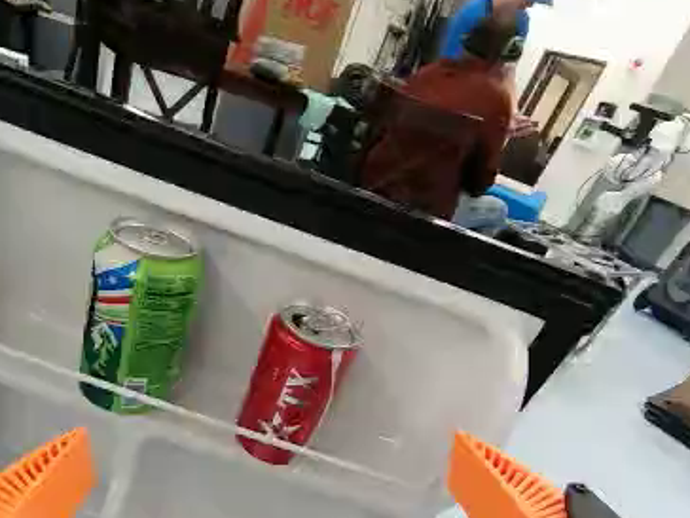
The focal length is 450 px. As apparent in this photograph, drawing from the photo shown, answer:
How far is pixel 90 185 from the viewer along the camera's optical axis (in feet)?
0.902

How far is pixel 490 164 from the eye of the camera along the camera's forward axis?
6.340ft

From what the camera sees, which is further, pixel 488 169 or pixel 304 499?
pixel 488 169

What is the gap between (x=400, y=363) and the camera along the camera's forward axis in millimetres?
318

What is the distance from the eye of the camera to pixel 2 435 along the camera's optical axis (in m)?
0.303

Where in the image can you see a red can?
(296, 382)

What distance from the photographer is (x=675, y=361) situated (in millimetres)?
3435

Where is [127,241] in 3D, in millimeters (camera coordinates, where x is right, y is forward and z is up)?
(-117, 235, 10)

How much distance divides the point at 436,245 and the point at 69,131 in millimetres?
234

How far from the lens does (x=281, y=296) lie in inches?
11.91

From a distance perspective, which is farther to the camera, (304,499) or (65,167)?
(304,499)

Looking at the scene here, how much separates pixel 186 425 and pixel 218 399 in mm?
42

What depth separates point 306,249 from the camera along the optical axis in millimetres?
286

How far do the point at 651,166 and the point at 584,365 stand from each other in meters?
1.062

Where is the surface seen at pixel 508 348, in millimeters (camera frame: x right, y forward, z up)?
(97, 282, -55)

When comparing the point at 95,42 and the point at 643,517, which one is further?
the point at 95,42

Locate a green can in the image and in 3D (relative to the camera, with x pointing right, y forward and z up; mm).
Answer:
(139, 314), at (-114, 238, -30)

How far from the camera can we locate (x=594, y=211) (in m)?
2.471

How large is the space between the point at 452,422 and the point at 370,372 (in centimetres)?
6.2
